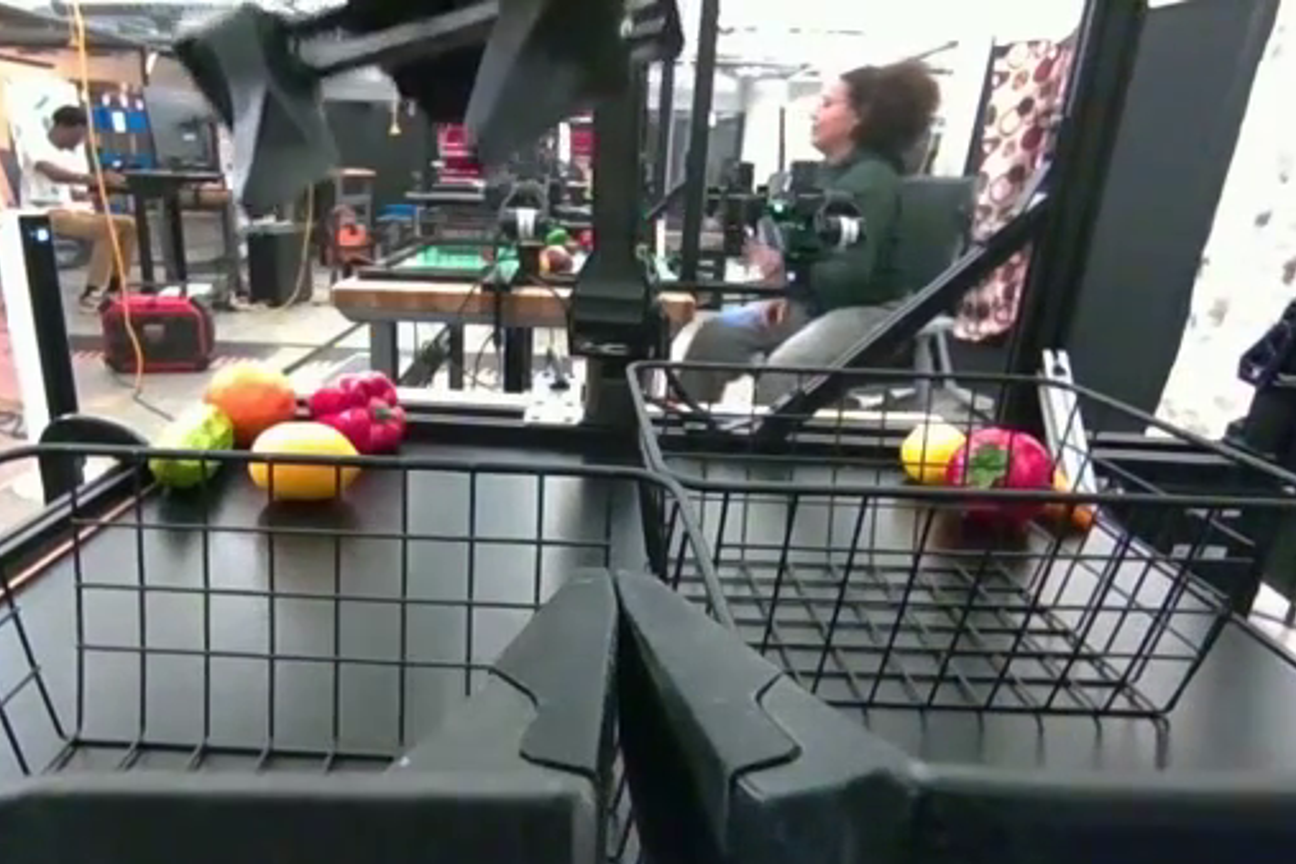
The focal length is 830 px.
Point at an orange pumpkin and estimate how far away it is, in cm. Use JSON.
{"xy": [251, 394], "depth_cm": 72.1}
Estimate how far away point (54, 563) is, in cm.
52.1
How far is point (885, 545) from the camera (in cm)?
57.8
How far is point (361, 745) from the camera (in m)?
0.359
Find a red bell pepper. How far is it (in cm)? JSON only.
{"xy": [348, 392], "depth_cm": 73.9}
